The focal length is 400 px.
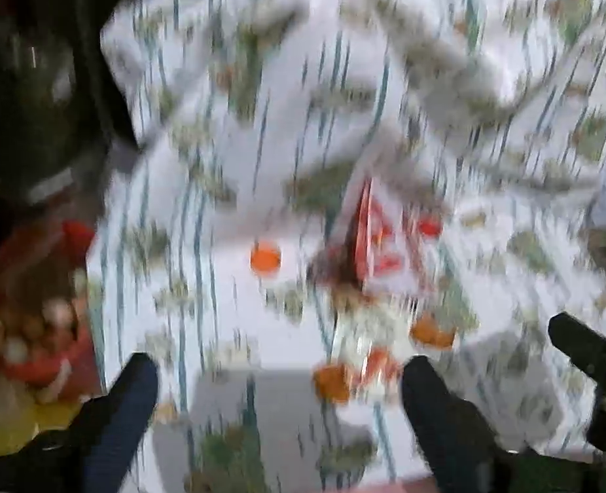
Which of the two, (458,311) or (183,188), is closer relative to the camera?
(183,188)

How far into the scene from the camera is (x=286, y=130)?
0.30 metres

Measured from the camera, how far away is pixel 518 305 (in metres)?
0.40

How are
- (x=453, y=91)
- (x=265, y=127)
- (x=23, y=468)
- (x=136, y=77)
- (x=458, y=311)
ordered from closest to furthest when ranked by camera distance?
(x=23, y=468) < (x=265, y=127) < (x=453, y=91) < (x=458, y=311) < (x=136, y=77)

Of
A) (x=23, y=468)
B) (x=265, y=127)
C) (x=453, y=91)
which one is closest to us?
(x=23, y=468)

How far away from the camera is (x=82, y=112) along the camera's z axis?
0.44m

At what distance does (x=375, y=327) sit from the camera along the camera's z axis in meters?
0.35

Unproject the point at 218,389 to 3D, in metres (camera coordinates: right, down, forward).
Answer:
(-0.069, 0.119, 0.315)

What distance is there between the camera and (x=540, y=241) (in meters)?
0.46

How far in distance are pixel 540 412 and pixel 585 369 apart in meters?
0.23

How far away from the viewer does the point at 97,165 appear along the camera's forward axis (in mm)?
532

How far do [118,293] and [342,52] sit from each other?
0.28 m

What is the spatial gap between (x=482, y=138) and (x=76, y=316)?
59.8cm

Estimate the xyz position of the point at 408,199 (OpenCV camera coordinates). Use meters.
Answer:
(0.116, -0.052, 0.428)

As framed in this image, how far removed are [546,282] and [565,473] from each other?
424mm

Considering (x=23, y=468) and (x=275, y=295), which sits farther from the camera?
(x=275, y=295)

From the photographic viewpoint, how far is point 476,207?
466 millimetres

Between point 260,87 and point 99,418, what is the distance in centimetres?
24.9

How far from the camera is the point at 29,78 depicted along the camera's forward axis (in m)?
0.34

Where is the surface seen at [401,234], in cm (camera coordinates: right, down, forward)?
(10.6, -1.3, 42.3)

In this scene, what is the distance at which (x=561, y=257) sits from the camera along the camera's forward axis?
444mm

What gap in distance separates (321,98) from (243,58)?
0.07m

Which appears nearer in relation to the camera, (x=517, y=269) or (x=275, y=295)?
(x=275, y=295)
